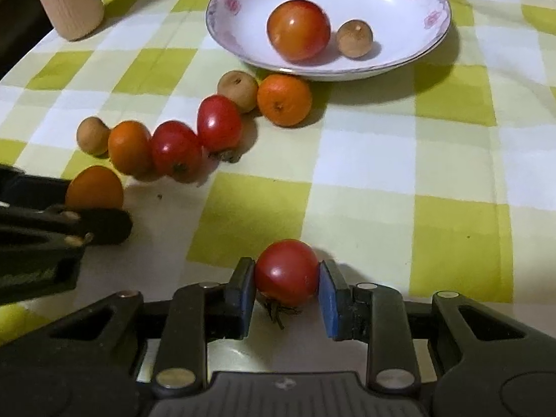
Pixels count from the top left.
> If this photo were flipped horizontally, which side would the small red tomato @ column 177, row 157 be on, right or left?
right
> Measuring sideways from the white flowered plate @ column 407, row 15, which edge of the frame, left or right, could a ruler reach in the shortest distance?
right
